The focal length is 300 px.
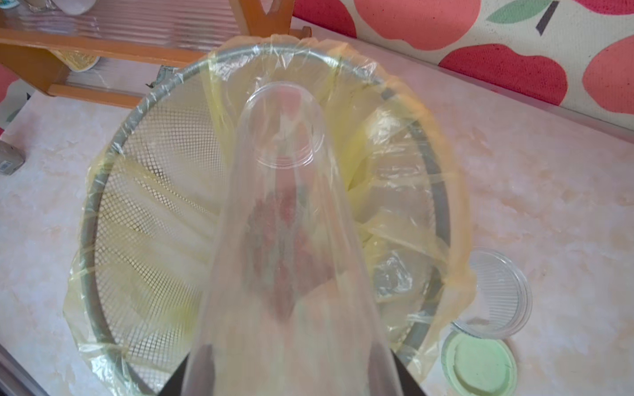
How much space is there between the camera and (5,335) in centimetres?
43.1

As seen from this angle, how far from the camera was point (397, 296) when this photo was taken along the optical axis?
0.18 meters

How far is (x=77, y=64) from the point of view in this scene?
50.7 cm

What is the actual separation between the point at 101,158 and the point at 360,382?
0.697 feet

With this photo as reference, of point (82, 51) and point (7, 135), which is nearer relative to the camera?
point (82, 51)

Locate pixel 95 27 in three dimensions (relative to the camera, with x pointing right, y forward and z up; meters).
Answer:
(-0.311, 0.384, 0.223)

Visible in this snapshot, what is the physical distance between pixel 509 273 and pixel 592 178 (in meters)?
0.26

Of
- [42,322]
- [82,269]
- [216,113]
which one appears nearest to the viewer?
[82,269]

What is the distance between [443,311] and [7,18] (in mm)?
652

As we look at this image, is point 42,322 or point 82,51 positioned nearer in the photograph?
point 82,51

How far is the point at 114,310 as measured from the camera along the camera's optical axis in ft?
0.58

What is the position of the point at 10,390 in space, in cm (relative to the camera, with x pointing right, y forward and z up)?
(-46.3, 40.9, -27.2)

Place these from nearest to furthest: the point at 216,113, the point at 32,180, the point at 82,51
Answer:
the point at 216,113 < the point at 82,51 < the point at 32,180

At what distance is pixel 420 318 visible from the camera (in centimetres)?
16.6

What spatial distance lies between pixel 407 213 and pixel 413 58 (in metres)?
0.45

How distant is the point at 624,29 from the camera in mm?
399

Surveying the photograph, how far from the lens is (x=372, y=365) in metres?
0.10

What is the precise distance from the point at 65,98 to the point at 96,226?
53.3 cm

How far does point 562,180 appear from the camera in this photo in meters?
0.45

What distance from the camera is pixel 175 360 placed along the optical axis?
193mm

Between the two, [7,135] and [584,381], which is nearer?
[584,381]

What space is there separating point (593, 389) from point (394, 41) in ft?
1.72

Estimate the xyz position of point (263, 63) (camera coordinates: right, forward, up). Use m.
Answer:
(-0.040, 0.213, 0.092)
